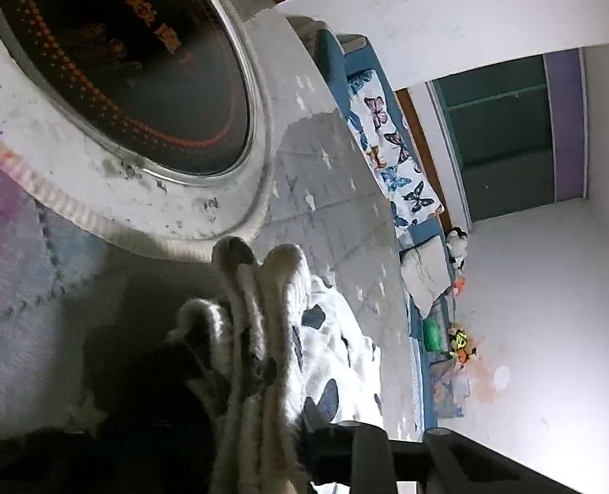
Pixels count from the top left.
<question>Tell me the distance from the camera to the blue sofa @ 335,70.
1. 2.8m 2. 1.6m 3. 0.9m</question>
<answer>2.</answer>
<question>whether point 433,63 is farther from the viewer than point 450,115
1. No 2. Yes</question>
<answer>1.</answer>
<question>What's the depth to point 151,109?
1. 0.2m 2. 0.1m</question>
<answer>1.</answer>
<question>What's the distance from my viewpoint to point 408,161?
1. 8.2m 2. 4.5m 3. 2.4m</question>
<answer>3.</answer>
